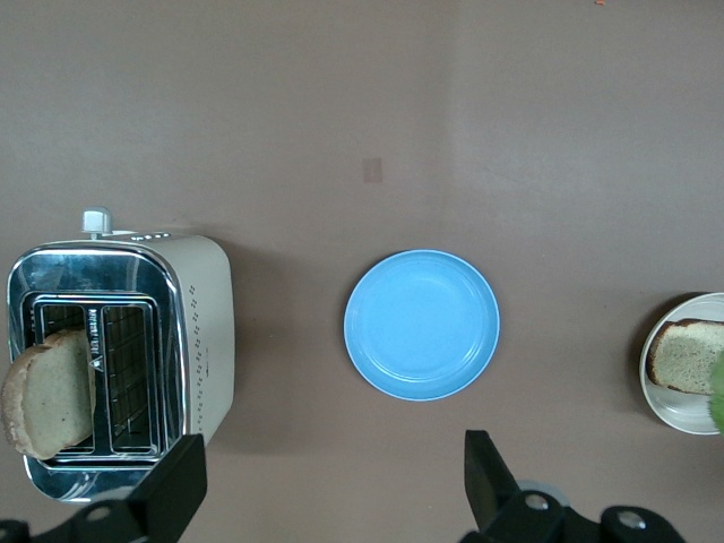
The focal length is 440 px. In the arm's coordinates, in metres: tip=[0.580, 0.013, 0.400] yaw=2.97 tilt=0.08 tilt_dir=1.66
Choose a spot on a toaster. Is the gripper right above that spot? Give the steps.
Toaster: at (147, 293)
Spot straight below the gripper: (351, 273)
Error right in the picture ~ -0.175 m
Error up in the picture ~ 0.016 m, ignoring height (the point only appears below the landing spot because of the viewpoint)
Picture right, in the arm's axes = (cos(yaw), sin(yaw)) = (cos(2.97), sin(2.97)) = (-0.985, 0.171)
Picture up, in the arm's axes = (-sin(yaw), cos(yaw)) = (-0.171, -0.985)
Move = error right * picture right + error up * picture up = -0.175 * (-0.985, 0.171) + 0.016 * (-0.171, -0.985) = (0.170, -0.046) m
Target = tip + move = (0.580, 0.013) + (0.170, -0.046) = (0.750, -0.033) m
Distance to move = sqrt(0.170**2 + (-0.046)**2) = 0.176 m
Lined up (within 0.02 m)? 0.176 >= 0.02, so no
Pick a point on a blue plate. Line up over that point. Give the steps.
Blue plate: at (421, 317)
Spot straight below the gripper: (351, 273)
Error right in the picture ~ 0.089 m
Error up in the picture ~ -0.060 m
Picture right, in the arm's axes = (cos(yaw), sin(yaw)) = (cos(2.97), sin(2.97)) = (-0.985, 0.171)
Picture up, in the arm's axes = (-sin(yaw), cos(yaw)) = (-0.171, -0.985)
Move = error right * picture right + error up * picture up = 0.089 * (-0.985, 0.171) + (-0.060) * (-0.171, -0.985) = (-0.077, 0.074) m
Target = tip + move = (0.580, 0.013) + (-0.077, 0.074) = (0.503, 0.087) m
Distance to move = sqrt((-0.077)**2 + 0.074**2) = 0.107 m
Already lined up (within 0.02 m)? 0.107 >= 0.02, so no
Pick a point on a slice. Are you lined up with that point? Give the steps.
Slice: at (49, 389)
Spot straight below the gripper: (351, 273)
Error right in the picture ~ -0.258 m
Error up in the picture ~ -0.061 m
Picture right, in the arm's axes = (cos(yaw), sin(yaw)) = (cos(2.97), sin(2.97)) = (-0.985, 0.171)
Picture up, in the arm's axes = (-sin(yaw), cos(yaw)) = (-0.171, -0.985)
Move = error right * picture right + error up * picture up = -0.258 * (-0.985, 0.171) + (-0.061) * (-0.171, -0.985) = (0.265, 0.016) m
Target = tip + move = (0.580, 0.013) + (0.265, 0.016) = (0.845, 0.029) m
Distance to move = sqrt(0.265**2 + 0.016**2) = 0.265 m
Lined up (within 0.02 m)? 0.265 >= 0.02, so no
